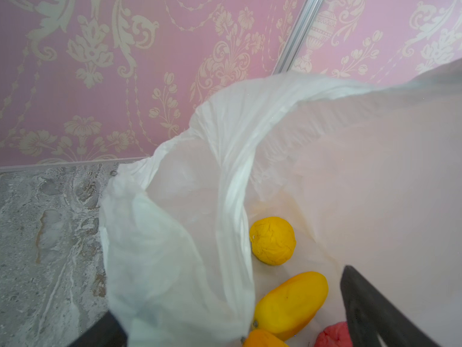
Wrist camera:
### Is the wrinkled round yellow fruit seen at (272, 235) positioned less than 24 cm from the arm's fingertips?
yes

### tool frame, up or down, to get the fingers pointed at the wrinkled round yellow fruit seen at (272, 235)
down

